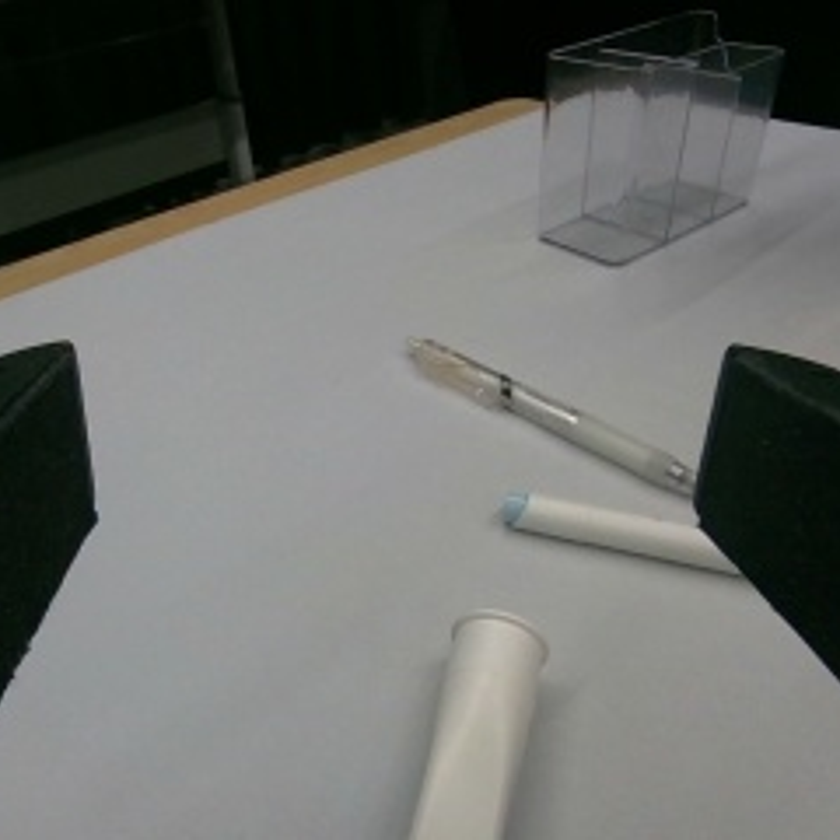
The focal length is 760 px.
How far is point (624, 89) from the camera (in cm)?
37.4
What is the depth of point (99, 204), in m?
2.008
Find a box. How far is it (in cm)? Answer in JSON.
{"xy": [663, 92], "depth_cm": 37.2}
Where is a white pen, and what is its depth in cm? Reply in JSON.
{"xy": [449, 369], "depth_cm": 33.9}
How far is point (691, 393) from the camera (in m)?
0.317
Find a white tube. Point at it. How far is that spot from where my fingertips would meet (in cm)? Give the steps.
Where the fingertips would meet: at (407, 433), depth ~ 11.2 cm
White tube: at (484, 708), depth ~ 18.7 cm
Ahead = object depth - fingertip depth = 18.7 - 11.2 = 7.5 cm
Right of the fingertips ~ 2.6 cm
Down from the fingertips ~ 6.9 cm
Distance = sqrt(ahead**2 + right**2 + down**2) = sqrt(7.5**2 + 2.6**2 + 6.9**2) = 10.5 cm
